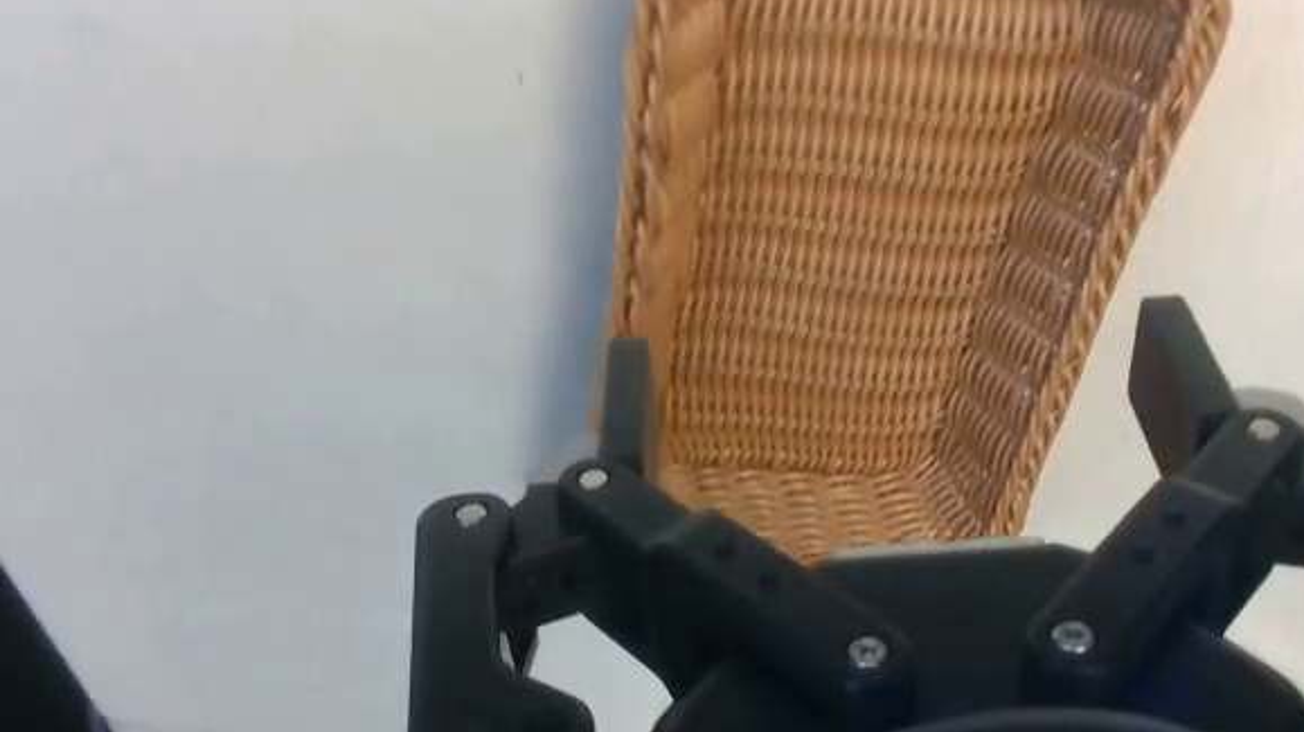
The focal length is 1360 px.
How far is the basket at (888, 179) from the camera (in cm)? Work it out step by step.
Real span ~ 18.7 cm
Edges: (615, 268), (1120, 268)
Apparent span = 1120 - 615 = 505 px
Depth = focal length * real span / apparent span = 1360 * 18.7 / 505 = 50.4 cm
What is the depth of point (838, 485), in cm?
63.9
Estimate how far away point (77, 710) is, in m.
0.721
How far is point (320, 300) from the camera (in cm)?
57.0
